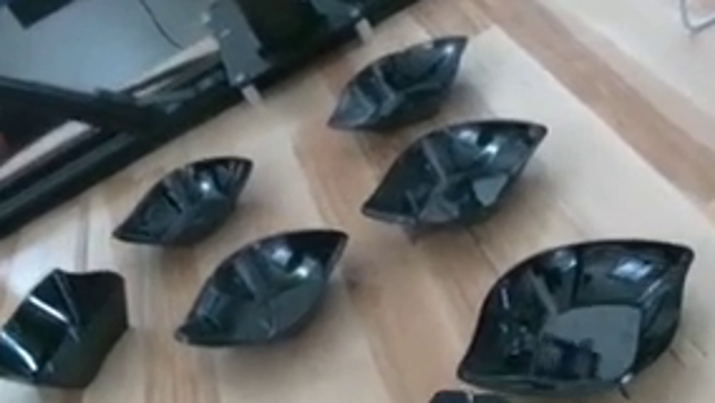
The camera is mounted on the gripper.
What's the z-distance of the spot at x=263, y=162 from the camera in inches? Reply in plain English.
In this image, the depth of the spot at x=263, y=162 is roughly 23.6 in.
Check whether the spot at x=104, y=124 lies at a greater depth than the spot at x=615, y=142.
yes
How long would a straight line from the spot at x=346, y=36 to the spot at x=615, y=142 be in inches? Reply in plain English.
The segment joining the spot at x=346, y=36 and the spot at x=615, y=142 has a length of 11.6 in.
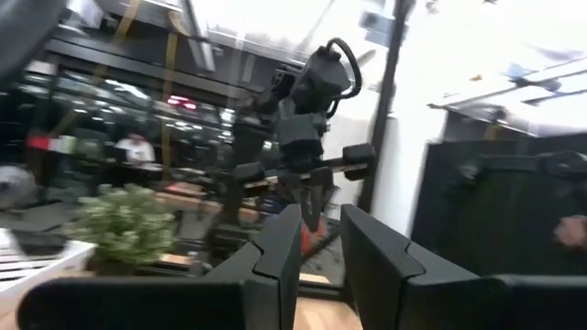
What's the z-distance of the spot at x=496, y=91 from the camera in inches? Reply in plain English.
In this image, the depth of the spot at x=496, y=91 is roughly 112.9 in.
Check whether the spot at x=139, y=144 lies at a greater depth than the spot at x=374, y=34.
yes
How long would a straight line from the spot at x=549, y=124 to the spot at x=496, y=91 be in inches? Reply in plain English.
The segment joining the spot at x=549, y=124 and the spot at x=496, y=91 has a length of 28.0 in.
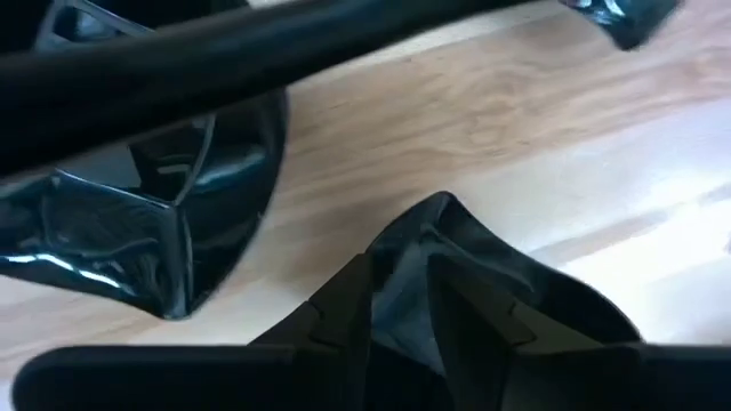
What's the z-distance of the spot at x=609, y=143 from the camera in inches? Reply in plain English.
In this image, the depth of the spot at x=609, y=143 is roughly 5.7 in.
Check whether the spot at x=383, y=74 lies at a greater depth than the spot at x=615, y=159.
no
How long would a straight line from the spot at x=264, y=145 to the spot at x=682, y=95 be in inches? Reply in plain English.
The segment joining the spot at x=264, y=145 and the spot at x=682, y=95 has a length of 6.2 in.
